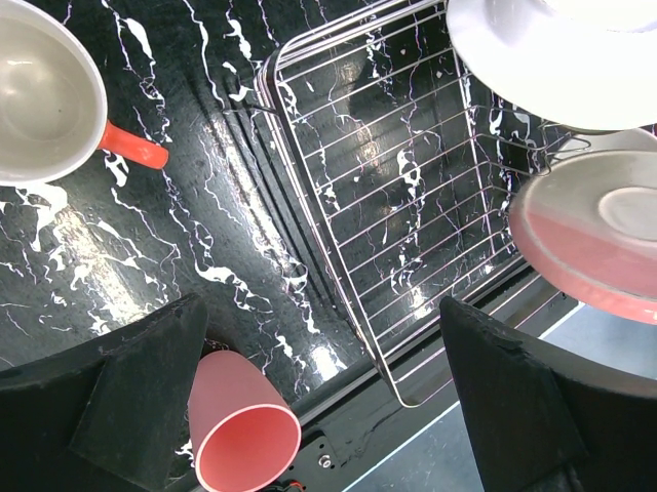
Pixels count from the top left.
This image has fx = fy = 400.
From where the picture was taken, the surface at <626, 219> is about 32cm away.
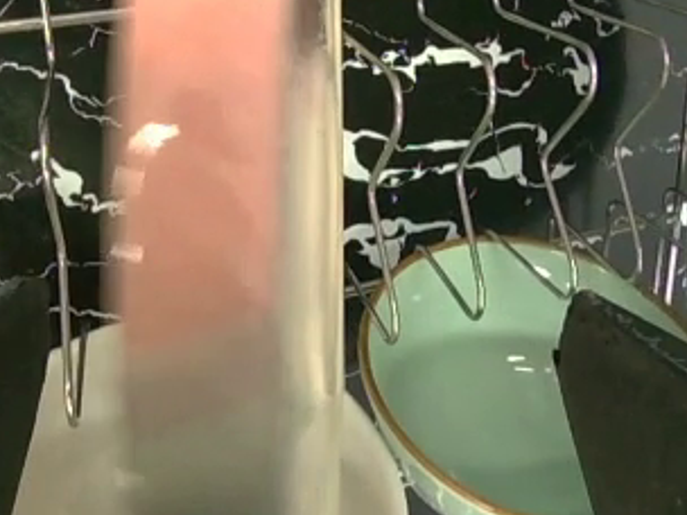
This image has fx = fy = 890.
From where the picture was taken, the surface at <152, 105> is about 9cm away.
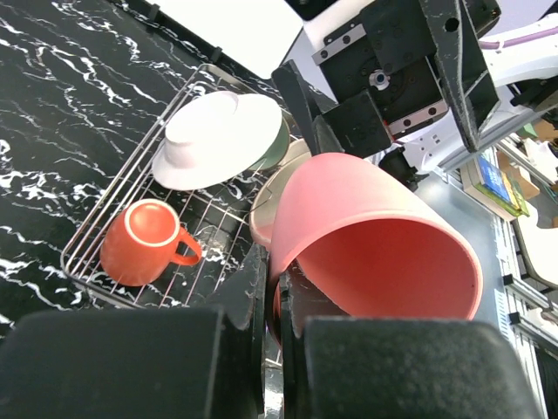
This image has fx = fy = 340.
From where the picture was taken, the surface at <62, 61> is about 55cm away.
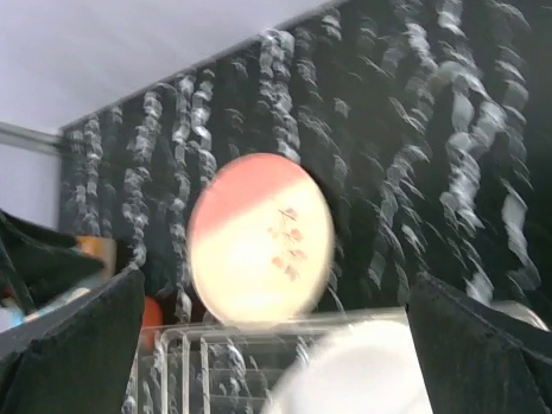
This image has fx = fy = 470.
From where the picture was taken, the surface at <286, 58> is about 58cm away.
